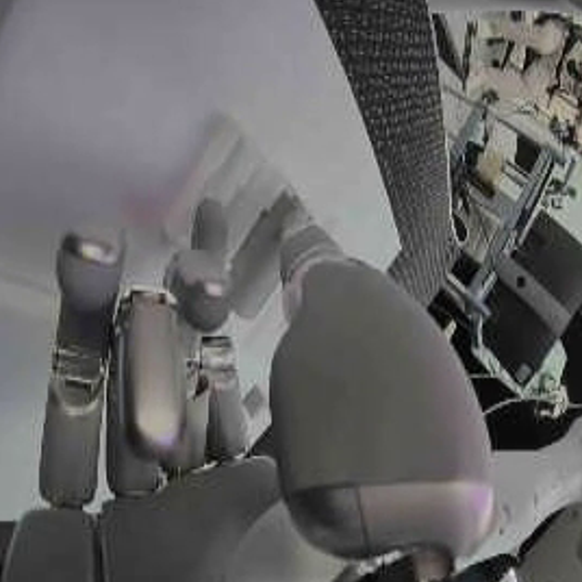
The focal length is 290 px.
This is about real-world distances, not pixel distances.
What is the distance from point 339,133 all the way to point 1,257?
19.7cm

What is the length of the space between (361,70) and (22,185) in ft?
0.631

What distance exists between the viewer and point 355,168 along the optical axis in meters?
0.212

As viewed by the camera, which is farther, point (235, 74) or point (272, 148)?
point (272, 148)

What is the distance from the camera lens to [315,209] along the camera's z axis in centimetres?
20.4

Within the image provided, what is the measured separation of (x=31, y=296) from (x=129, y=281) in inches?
1.95

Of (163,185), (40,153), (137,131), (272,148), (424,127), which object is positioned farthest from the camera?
(424,127)

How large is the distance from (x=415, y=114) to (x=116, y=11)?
9.48 inches

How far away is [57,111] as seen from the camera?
0.251 feet

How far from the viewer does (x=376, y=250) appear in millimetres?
309

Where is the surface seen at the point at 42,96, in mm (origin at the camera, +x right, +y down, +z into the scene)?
(-86, -57, 70)

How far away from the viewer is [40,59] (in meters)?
0.063

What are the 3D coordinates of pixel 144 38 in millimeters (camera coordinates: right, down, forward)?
(-53, -78, 85)

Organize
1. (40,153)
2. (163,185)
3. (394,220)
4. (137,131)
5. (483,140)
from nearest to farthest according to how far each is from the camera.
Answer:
(40,153), (137,131), (163,185), (394,220), (483,140)

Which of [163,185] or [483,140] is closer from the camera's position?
[163,185]

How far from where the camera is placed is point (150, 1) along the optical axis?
0.260 ft

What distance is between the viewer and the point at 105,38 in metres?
0.076

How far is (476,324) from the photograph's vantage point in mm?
1091

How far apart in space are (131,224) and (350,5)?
0.154 m

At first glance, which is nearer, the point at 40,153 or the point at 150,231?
the point at 40,153

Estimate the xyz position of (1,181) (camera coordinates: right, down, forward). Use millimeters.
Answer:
(-107, -34, 71)

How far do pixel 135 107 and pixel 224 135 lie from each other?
44mm

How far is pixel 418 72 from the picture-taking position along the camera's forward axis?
207mm
